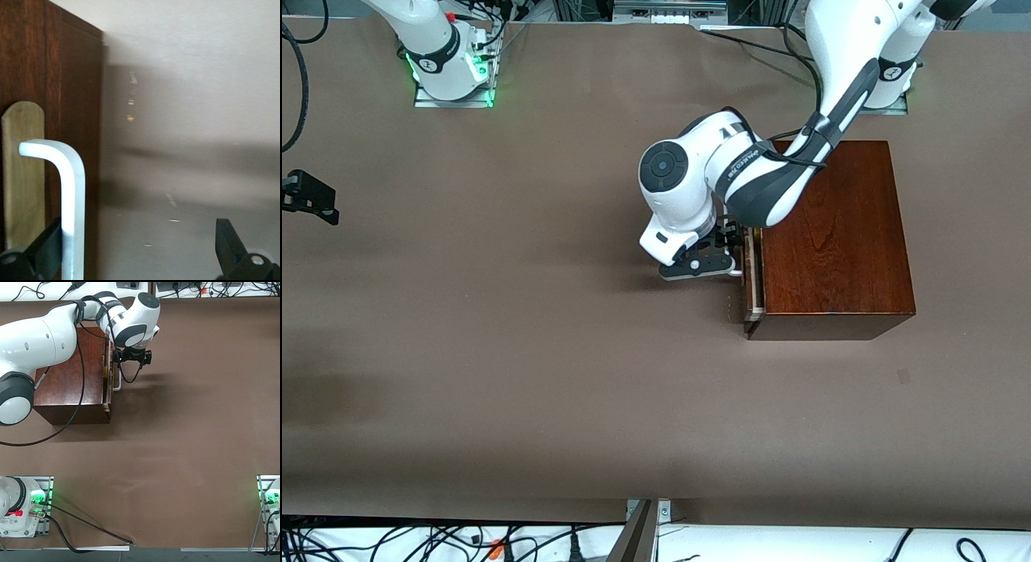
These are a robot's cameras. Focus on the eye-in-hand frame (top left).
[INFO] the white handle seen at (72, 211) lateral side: Left
